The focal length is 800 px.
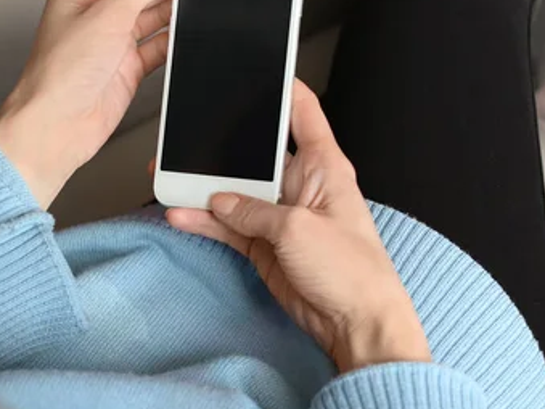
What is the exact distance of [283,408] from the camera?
0.48 metres

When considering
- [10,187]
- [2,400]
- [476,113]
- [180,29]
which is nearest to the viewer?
[2,400]

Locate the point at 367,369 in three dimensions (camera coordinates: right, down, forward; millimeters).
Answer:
(52, 91, 445)

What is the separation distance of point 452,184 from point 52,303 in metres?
0.34

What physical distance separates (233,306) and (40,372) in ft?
0.58

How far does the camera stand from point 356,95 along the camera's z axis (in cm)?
70

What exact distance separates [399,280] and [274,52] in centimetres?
18

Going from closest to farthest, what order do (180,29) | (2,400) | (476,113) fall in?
1. (2,400)
2. (180,29)
3. (476,113)

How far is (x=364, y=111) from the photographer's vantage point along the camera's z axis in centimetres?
68

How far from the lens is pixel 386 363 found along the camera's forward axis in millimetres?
454

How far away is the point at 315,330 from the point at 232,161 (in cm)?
13

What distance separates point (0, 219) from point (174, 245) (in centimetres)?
13

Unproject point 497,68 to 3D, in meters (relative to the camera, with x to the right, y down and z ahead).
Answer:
(0.19, -0.12, 0.70)

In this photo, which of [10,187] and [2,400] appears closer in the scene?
[2,400]

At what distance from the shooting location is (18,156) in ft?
1.71

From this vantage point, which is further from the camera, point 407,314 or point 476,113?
point 476,113

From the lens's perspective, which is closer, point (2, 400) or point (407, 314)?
point (2, 400)

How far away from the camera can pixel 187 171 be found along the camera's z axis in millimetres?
573

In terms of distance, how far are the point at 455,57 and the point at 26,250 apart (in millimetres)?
408

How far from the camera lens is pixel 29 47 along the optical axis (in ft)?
2.20

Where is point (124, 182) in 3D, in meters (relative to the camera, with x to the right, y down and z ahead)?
(-0.15, -0.02, 0.78)

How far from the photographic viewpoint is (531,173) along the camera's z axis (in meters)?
0.68

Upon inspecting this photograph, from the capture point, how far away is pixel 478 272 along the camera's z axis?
559mm
